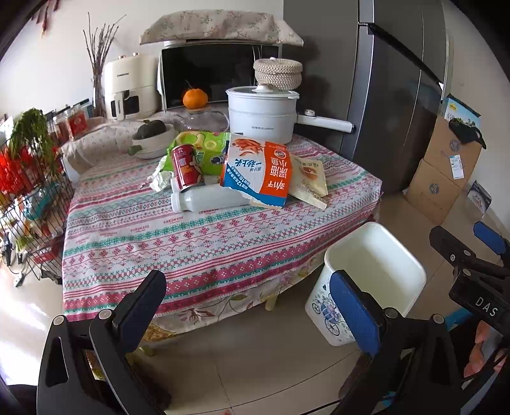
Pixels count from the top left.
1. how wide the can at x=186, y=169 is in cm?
4.7
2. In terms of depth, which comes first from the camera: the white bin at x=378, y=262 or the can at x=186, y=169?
can
